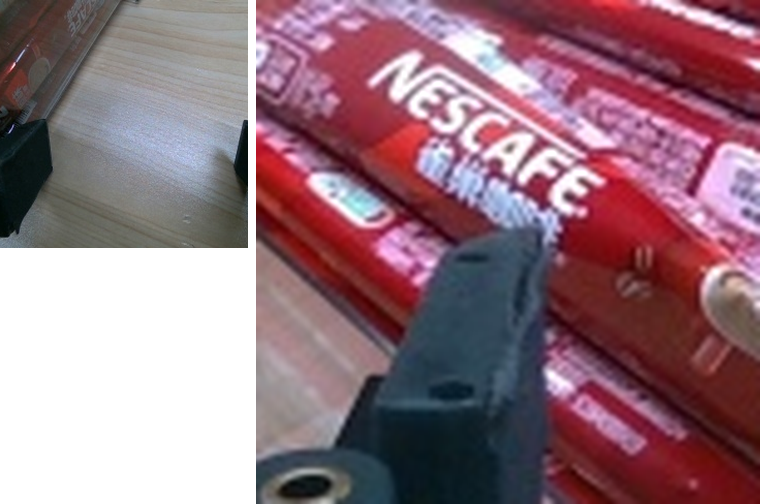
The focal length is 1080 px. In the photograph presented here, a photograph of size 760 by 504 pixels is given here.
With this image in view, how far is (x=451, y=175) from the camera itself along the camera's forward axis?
0.440ft

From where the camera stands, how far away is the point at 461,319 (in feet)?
0.279

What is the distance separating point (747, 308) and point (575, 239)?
0.023 m

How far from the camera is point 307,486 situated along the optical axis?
2.86 inches

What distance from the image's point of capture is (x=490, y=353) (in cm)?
8.0

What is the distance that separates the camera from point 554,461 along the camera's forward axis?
126 mm

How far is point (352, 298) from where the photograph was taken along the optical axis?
141 mm

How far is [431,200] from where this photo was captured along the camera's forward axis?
136mm

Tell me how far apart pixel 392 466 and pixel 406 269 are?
0.063m

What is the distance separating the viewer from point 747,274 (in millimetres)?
115

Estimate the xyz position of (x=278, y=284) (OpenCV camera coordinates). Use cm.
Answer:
(-3.1, 0.4, 14.9)

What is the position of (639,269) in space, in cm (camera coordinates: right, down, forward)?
(1.5, 0.2, 12.0)

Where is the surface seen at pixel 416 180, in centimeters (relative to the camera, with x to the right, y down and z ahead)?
(-1.1, -0.9, 13.7)

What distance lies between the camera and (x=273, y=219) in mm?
148

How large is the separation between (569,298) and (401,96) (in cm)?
3.6
